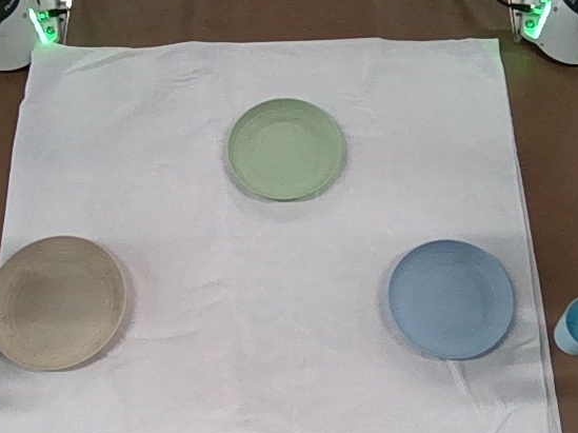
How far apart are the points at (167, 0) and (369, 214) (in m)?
0.594
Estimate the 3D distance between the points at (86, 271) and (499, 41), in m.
0.849
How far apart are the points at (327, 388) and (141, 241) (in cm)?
39.3
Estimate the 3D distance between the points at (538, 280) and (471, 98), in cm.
35.9
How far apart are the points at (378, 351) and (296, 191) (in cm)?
30.8
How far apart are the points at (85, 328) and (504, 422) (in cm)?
66.5
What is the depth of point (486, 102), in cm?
125.3
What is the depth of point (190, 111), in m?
1.238
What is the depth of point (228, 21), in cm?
130.8
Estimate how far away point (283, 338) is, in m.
1.101
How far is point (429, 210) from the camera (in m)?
1.177
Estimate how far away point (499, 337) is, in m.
1.076
